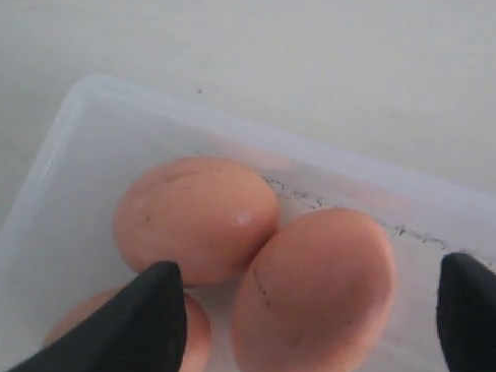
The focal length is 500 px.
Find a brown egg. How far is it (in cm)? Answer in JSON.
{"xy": [315, 296], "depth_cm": 13.5}
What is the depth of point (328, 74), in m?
0.204
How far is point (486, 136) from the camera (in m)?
0.179
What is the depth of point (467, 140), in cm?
18.0
